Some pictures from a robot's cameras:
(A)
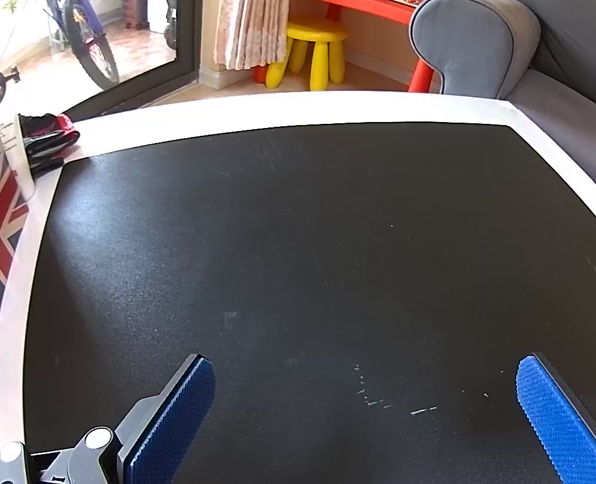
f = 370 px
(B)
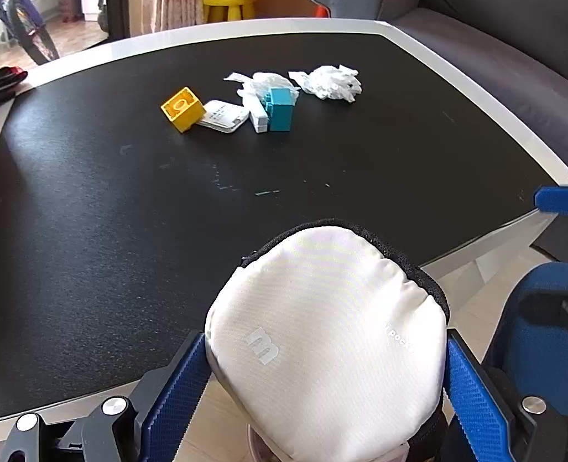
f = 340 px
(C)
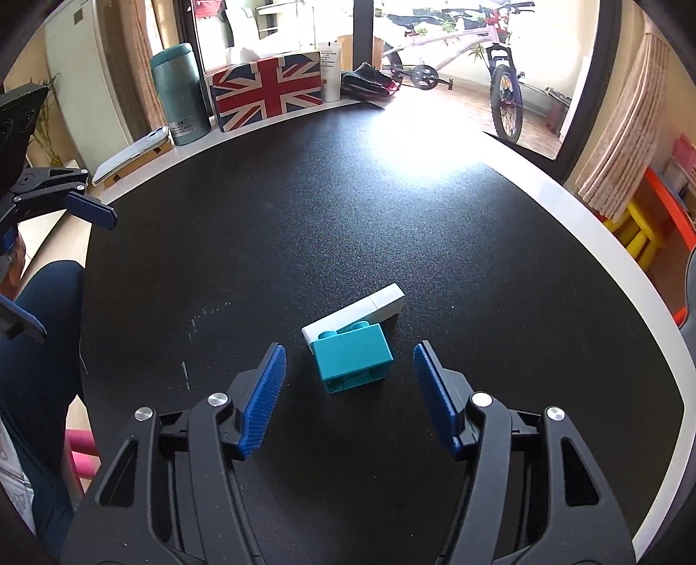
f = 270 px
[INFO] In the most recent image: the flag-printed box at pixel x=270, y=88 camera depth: 0.298 metres
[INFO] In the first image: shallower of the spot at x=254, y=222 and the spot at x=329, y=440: the spot at x=329, y=440
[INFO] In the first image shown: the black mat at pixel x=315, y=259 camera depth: 0.296 metres
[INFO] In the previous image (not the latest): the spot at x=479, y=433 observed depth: 0.067 metres
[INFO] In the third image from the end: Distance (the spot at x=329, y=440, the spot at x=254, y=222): 0.188 metres
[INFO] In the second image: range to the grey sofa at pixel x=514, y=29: 0.823 metres
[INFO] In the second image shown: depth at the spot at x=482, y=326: 0.696 metres
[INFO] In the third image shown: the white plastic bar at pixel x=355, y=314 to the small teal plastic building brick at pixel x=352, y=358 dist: 0.029 metres
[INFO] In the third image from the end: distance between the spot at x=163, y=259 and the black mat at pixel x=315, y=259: 0.125 metres
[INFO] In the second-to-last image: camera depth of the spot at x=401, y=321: 0.104 metres
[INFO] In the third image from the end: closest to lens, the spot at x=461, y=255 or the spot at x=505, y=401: the spot at x=505, y=401
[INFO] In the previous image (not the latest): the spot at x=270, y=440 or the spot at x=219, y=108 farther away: the spot at x=219, y=108
